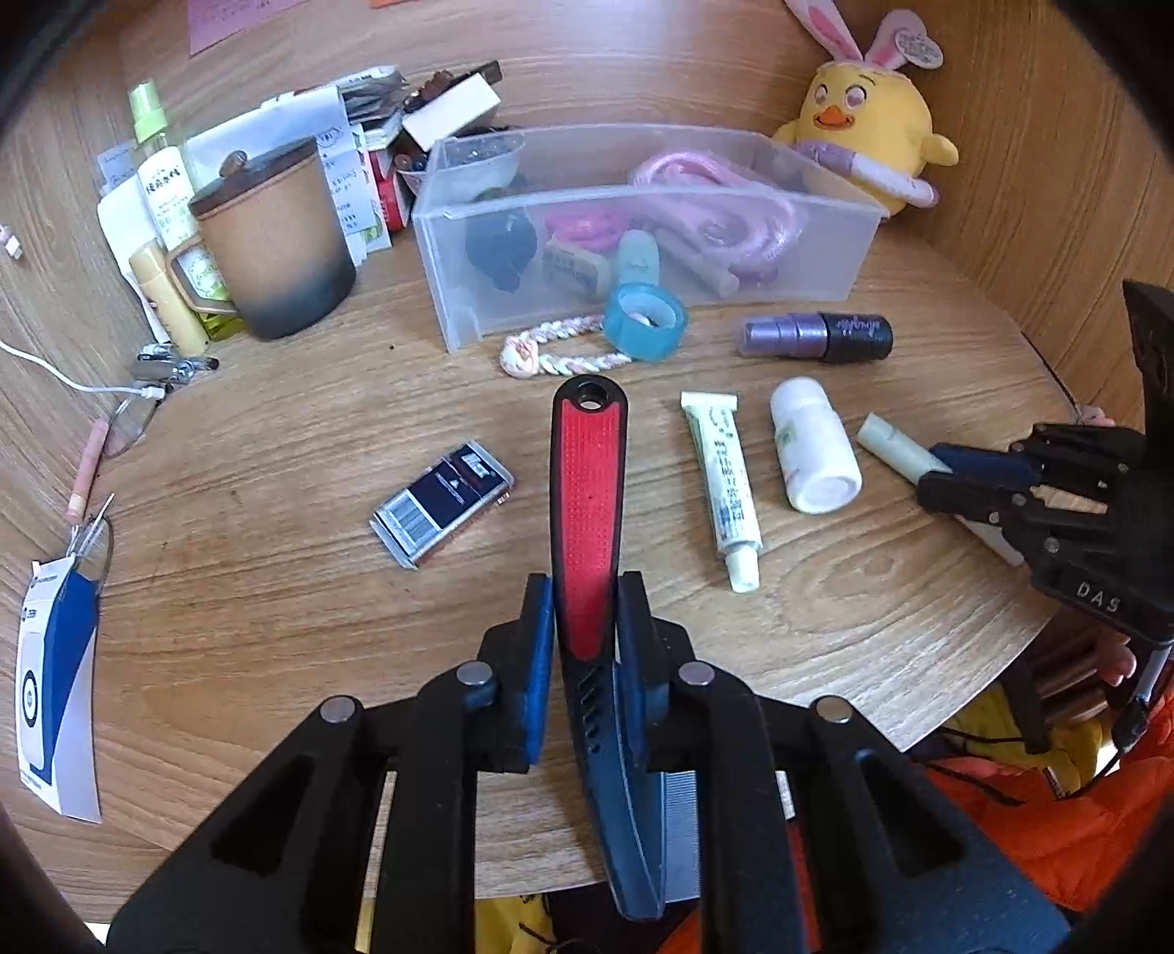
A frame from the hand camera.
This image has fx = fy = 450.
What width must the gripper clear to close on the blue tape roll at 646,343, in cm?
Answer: 3.8 cm
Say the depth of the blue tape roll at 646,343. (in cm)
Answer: 20.0 cm
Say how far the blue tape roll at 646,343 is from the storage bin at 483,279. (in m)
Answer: 0.081 m
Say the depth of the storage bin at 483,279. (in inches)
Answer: 7.5 in
